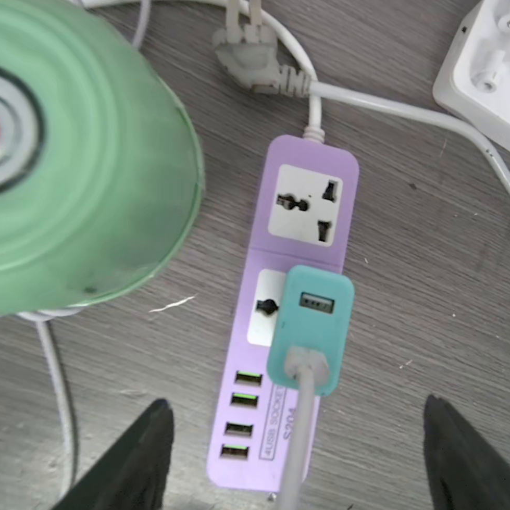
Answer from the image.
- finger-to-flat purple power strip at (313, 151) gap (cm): 11.1
